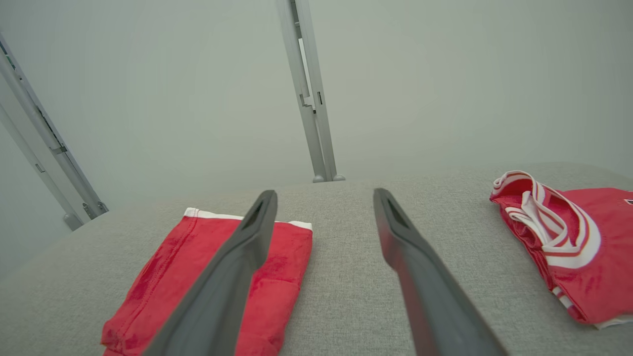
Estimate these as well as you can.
Judging by depth only, is the point at (391,106) nearer to the viewer than the garment seen at (173,277)?
1. No 2. Yes
Answer:
1
Please tell me the depth of the point at (503,309) as seen from the camera.
1. 9.6 centimeters 2. 84.5 centimeters 3. 40.9 centimeters 4. 19.8 centimeters
Answer:
4
Say whether the point at (55,233) is located less than 200 centimeters from the camera that shot this.
1. Yes 2. No
Answer:
1
What distance is the point at (503,39) from the camera at?
1. 100.4 centimeters 2. 183.8 centimeters 3. 54.8 centimeters 4. 30.0 centimeters
Answer:
3
What depth would a depth sensor at the camera report for the point at (101,224)?
1. 17.4 centimeters 2. 29.8 centimeters 3. 51.2 centimeters 4. 87.9 centimeters
Answer:
3
